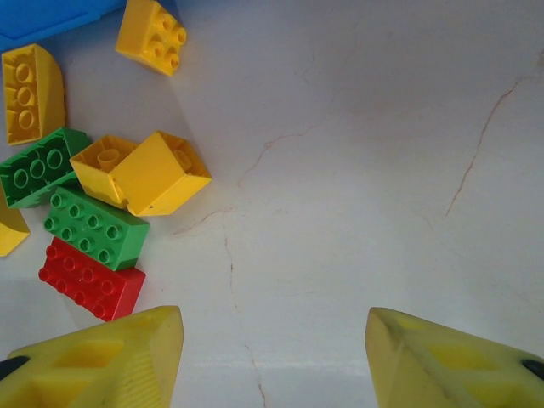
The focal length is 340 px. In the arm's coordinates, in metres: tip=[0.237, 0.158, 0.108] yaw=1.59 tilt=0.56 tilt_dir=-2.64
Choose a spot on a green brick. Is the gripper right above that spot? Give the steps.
Green brick: pixel (108, 234)
Spot straight below the gripper: (322, 269)
Gap right in the image ~ -0.126 m
Gap up in the image ~ 0.017 m
Image right, in the arm's axes = (cos(yaw), sin(yaw)) = (cos(1.59), sin(1.59)) = (-0.019, 1.000)
Image up, in the arm's axes = (-sin(yaw), cos(yaw)) = (-1.000, -0.019)
Move = gap right * image right + gap up * image up = -0.126 * (-0.019, 1.000) + 0.017 * (-1.000, -0.019) = (-0.015, -0.126) m
Target = tip + move = (0.237, 0.158) + (-0.015, -0.126) = (0.222, 0.032) m
Distance to move = sqrt((-0.015)**2 + (-0.126)**2) = 0.127 m
Lined up (within 0.02 m)? 0.127 >= 0.02, so no
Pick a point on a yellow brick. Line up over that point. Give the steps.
Yellow brick: pixel (151, 37)
Spot straight below the gripper: (322, 269)
Gap right in the image ~ -0.093 m
Gap up in the image ~ 0.130 m
Image right, in the arm's axes = (cos(yaw), sin(yaw)) = (cos(1.59), sin(1.59)) = (-0.019, 1.000)
Image up, in the arm's axes = (-sin(yaw), cos(yaw)) = (-1.000, -0.019)
Move = gap right * image right + gap up * image up = -0.093 * (-0.019, 1.000) + 0.130 * (-1.000, -0.019) = (-0.128, -0.095) m
Target = tip + move = (0.237, 0.158) + (-0.128, -0.095) = (0.109, 0.063) m
Distance to move = sqrt((-0.128)**2 + (-0.095)**2) = 0.159 m
Already lined up (within 0.02 m)? 0.159 >= 0.02, so no
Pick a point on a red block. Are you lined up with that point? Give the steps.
Red block: pixel (106, 292)
Spot straight below the gripper: (322, 269)
Gap right in the image ~ -0.127 m
Gap up in the image ~ -0.018 m
Image right, in the arm's axes = (cos(yaw), sin(yaw)) = (cos(1.59), sin(1.59)) = (-0.019, 1.000)
Image up, in the arm's axes = (-sin(yaw), cos(yaw)) = (-1.000, -0.019)
Move = gap right * image right + gap up * image up = -0.127 * (-0.019, 1.000) + (-0.018) * (-1.000, -0.019) = (0.020, -0.127) m
Target = tip + move = (0.237, 0.158) + (0.020, -0.127) = (0.257, 0.031) m
Distance to move = sqrt(0.020**2 + (-0.127)**2) = 0.129 m
Lined up (within 0.02 m)? 0.129 >= 0.02, so no
